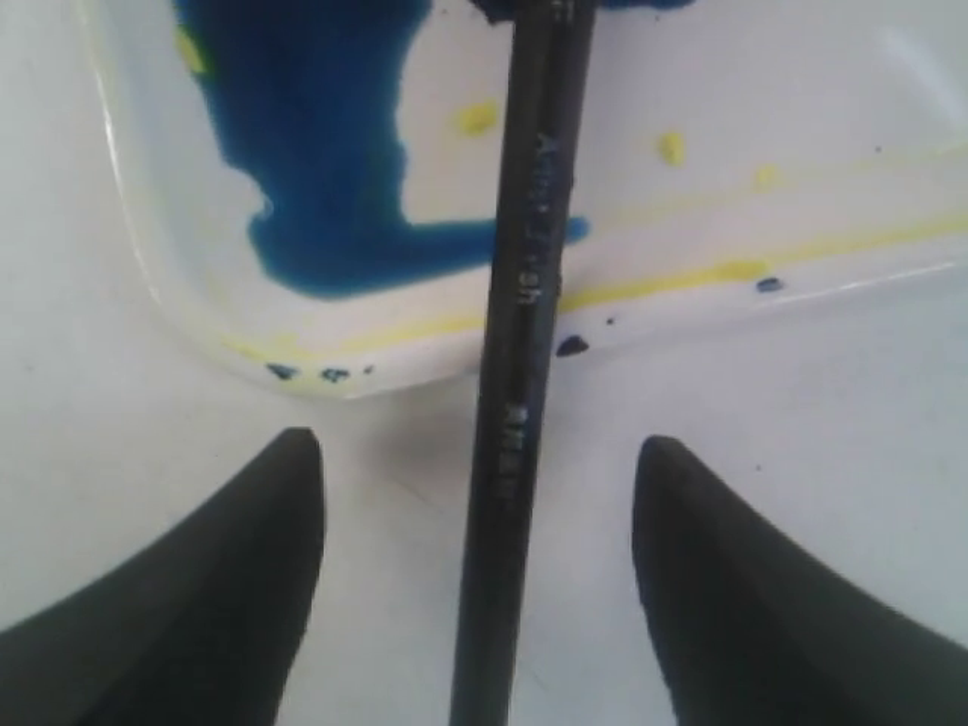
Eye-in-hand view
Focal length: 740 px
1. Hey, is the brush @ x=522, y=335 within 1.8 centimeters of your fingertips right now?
no
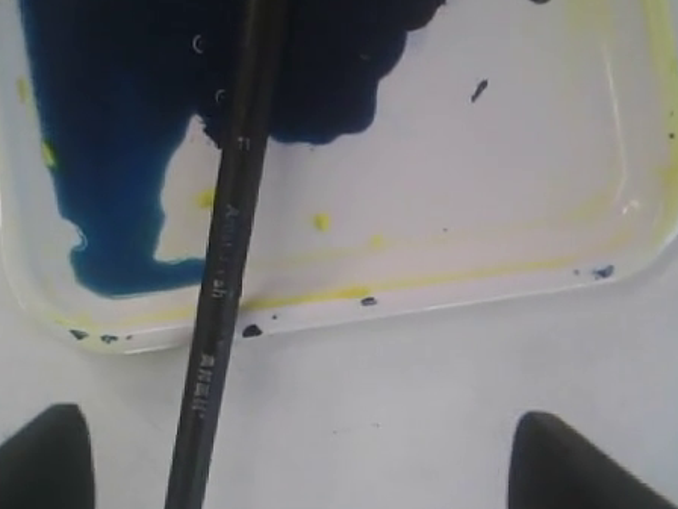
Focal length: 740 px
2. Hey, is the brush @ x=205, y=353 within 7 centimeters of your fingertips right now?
no
